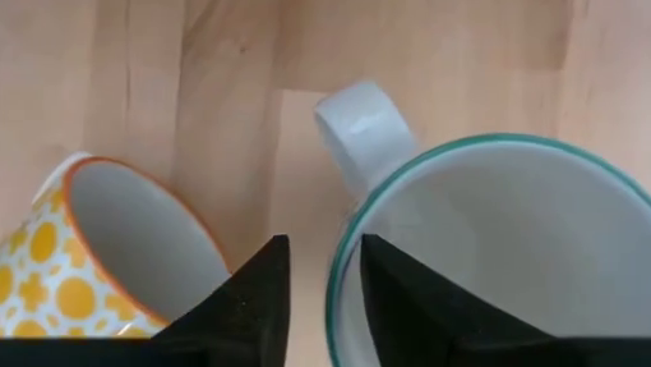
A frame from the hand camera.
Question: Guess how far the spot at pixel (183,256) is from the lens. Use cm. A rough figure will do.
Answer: It's about 19 cm away.

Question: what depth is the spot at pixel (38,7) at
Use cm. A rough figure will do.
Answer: It's about 20 cm away.

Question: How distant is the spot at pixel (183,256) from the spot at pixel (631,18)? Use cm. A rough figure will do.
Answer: Straight line: 25 cm.

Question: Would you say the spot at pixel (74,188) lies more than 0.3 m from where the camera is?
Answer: No

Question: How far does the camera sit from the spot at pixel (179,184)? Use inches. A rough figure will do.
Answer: It's roughly 8 in from the lens.

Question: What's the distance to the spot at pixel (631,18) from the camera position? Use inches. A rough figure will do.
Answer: The camera is 8 in from the spot at pixel (631,18).

